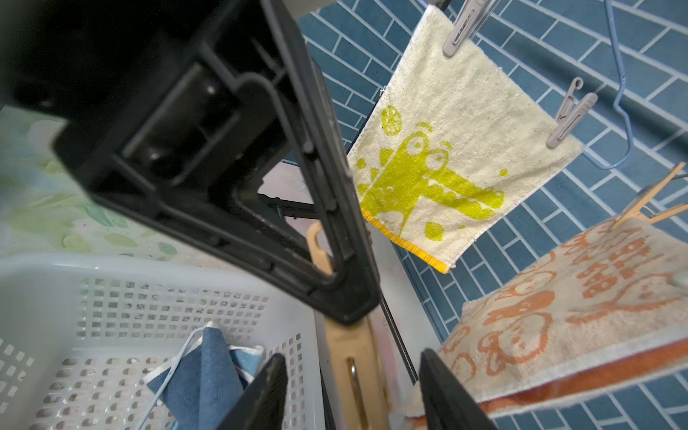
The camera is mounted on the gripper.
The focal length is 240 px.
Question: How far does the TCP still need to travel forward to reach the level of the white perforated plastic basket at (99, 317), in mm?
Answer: 108 millimeters

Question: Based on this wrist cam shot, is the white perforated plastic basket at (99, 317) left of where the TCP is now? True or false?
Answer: True

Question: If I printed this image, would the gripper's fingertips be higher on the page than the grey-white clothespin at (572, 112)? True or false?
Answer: False

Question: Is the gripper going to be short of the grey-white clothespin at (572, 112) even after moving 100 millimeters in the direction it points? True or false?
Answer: True

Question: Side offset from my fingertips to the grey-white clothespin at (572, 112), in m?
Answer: 0.254 meters to the right

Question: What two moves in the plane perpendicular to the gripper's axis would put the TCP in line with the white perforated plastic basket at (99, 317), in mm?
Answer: 245 millimeters to the left, 95 millimeters down

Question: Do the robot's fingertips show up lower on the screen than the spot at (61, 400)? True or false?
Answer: False

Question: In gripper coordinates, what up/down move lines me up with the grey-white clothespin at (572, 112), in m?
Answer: 0.070 meters up

